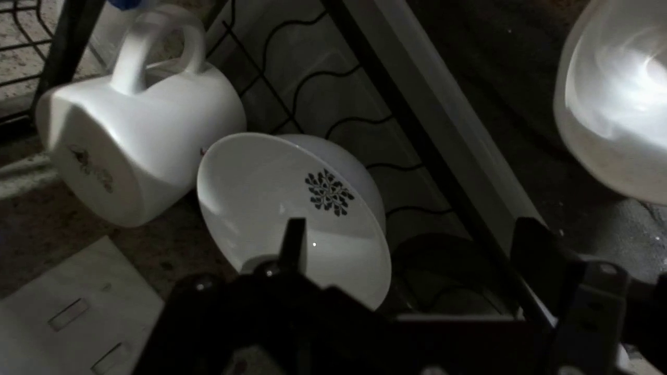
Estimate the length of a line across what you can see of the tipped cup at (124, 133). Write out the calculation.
Physical size ≈ 13.2 cm
Edges: (70, 188), (205, 53)
Size in pixels = sqrt((205 - 70)^2 + (188 - 53)^2) = 191 px
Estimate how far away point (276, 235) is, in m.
0.302
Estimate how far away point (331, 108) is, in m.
0.259
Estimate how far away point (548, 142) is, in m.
0.253
